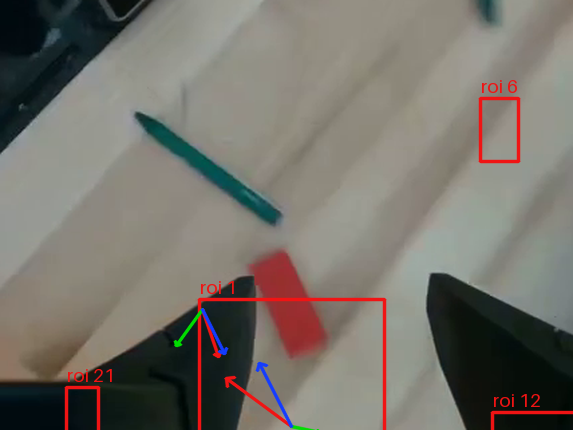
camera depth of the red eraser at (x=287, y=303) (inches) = 8.2
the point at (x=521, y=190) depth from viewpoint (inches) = 8.9
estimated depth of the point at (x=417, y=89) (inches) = 9.1
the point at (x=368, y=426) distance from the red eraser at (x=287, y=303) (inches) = 2.8
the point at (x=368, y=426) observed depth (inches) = 8.1
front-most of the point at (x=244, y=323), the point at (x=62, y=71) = point at (x=244, y=323)
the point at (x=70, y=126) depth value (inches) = 8.5
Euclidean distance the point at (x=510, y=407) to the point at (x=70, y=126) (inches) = 8.5
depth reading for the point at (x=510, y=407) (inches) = 2.8
